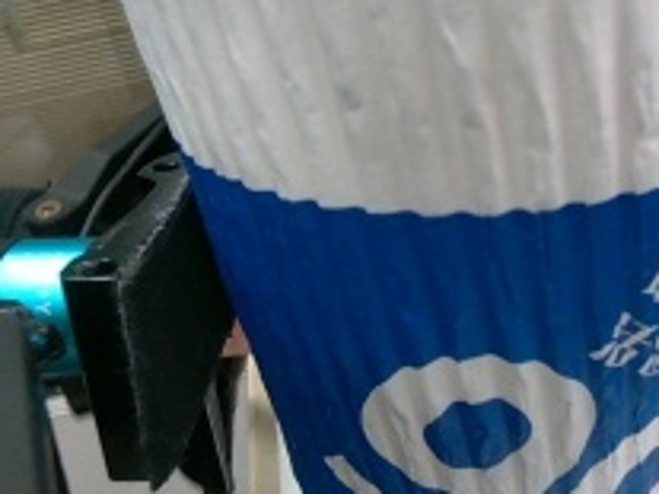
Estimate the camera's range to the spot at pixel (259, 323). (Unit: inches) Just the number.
3.2

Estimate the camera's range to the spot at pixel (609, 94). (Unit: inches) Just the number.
2.0

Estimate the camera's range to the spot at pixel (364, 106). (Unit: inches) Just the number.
2.2

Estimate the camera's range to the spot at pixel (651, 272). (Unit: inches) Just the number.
2.5

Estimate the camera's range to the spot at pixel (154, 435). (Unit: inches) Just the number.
3.3

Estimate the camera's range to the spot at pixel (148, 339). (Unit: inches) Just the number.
3.2

